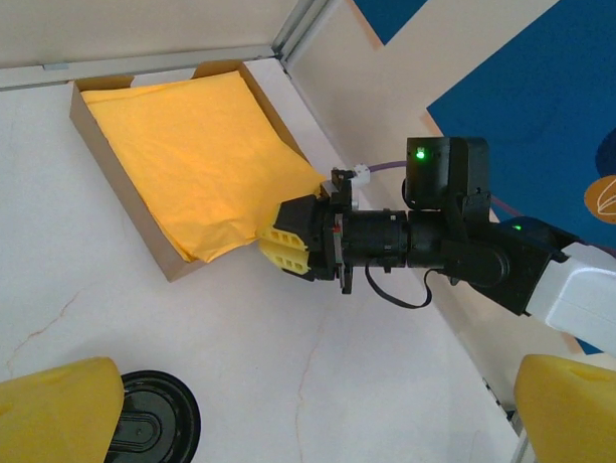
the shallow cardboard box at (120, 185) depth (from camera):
392 mm.
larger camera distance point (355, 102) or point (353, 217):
Point (355, 102).
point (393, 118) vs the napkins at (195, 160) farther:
Point (393, 118).
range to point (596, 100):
441 mm.
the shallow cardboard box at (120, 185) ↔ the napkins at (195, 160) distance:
80 mm.
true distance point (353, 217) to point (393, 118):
299 mm.
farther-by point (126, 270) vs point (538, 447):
297 mm.
